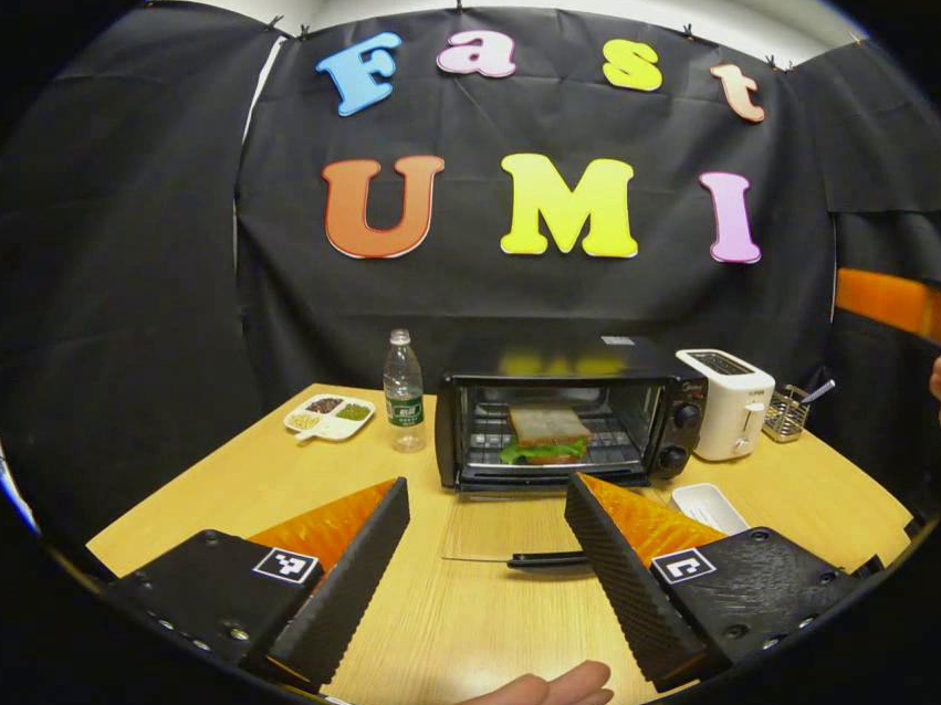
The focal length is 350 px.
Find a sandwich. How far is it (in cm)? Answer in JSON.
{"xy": [549, 431], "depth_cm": 44.9}
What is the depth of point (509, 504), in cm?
40.5
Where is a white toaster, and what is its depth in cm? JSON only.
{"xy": [741, 385], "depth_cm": 42.5}
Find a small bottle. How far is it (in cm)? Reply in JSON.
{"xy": [401, 365], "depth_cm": 51.4}
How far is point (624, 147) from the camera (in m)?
0.753
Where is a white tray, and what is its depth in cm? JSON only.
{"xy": [333, 429], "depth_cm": 54.3}
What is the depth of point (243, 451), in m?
0.435
